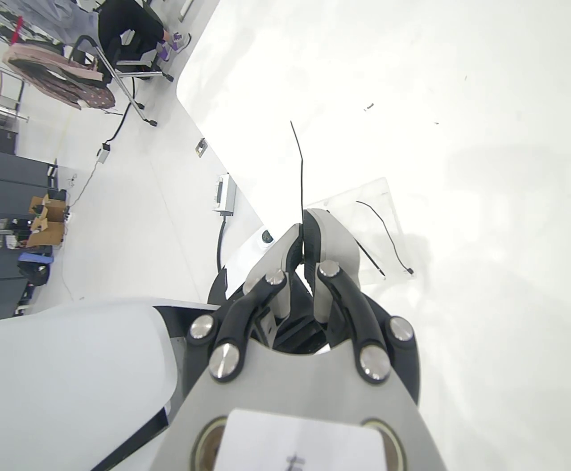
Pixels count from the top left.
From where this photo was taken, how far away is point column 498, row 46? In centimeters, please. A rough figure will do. 18 cm
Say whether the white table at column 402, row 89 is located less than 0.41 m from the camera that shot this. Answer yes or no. yes
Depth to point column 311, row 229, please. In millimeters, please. 114 mm
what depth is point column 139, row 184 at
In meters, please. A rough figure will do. 2.08 m
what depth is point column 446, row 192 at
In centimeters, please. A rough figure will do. 19 cm
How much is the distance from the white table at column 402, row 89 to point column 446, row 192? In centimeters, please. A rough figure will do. 13 cm
